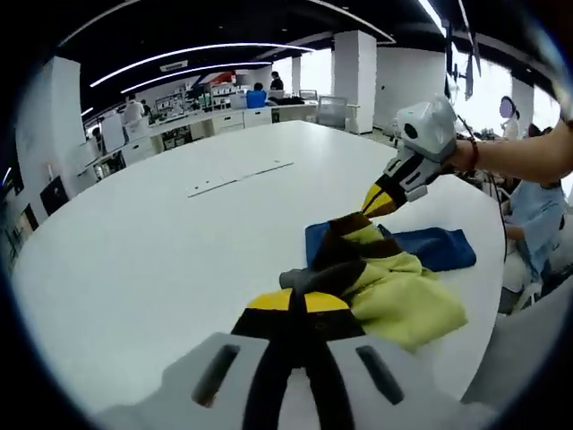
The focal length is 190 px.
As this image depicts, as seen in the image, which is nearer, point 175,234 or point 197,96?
point 175,234

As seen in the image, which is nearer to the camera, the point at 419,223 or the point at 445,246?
the point at 445,246

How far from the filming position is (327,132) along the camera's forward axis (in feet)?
2.751

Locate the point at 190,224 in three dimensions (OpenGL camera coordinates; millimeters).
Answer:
(-190, -26, -306)

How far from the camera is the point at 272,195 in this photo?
377 mm

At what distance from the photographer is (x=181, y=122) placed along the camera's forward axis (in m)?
2.034

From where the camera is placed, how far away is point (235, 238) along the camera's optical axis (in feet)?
0.913

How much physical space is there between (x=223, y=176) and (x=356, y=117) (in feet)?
13.633

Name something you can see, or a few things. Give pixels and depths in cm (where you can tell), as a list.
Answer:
- yellow-green garment (403, 296)
- blue template (439, 246): 23.3 cm
- white oval table (179, 251): 25.2 cm
- thin flat strip (241, 179): 43.9 cm

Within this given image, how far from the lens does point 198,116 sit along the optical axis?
2212 millimetres

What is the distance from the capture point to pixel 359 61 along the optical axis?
120.44 inches

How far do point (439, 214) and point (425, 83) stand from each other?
4.866 m

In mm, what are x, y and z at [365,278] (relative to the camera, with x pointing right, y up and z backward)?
(52, -50, -125)

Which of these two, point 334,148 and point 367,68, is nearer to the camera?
point 334,148

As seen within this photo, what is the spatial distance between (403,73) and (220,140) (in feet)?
16.483

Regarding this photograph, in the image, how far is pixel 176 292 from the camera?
0.636 ft

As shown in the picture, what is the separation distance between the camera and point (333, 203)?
349 millimetres

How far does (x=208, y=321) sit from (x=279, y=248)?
0.139 m
